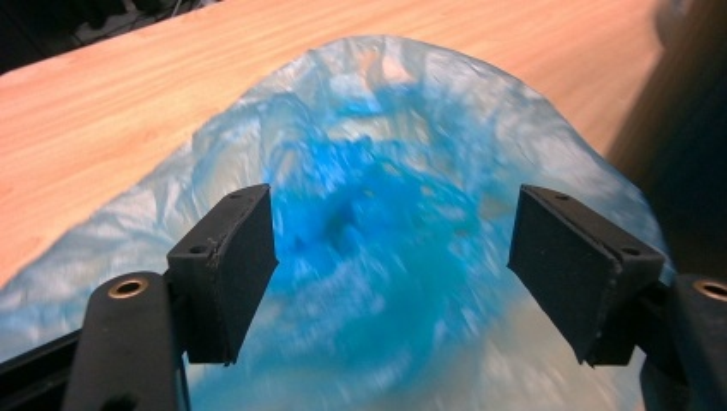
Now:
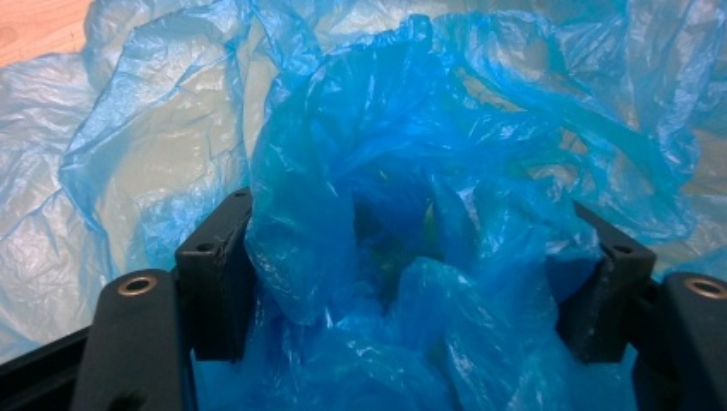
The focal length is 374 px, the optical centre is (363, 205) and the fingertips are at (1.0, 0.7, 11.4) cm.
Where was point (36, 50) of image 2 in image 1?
[169, 143]
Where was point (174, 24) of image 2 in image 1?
[238, 111]
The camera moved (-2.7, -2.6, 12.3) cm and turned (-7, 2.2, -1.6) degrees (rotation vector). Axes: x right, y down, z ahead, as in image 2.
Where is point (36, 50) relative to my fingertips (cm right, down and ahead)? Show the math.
Match in image 1: (169, 143)
Lens distortion: small
Corrected for the turn = (169, 143) rotated by (7, -2.2, 1.6) degrees = (147, 87)
Disparity in x = 147 - 36 = 111 px
Pixels from centre = 147 - 363 = -216 px
Depth = (focal length · move right - pixels from centre · move ahead) / disparity = (374 · (-2.7) - (-216) · 12.3) / 111 = (-1009.8 - (-2656.8)) / 111 = 1647 / 111 = 14.8 cm
Right of the camera ≈ -13.1 cm
Down from the camera ≈ -6.3 cm
Offset = (right, down, depth) - fingertips = (-13.1, -6.3, 14.8) - (1.0, 0.7, 11.4) = (-14.1, -7.0, 3.4) cm
Is that point where the fingertips would close? no
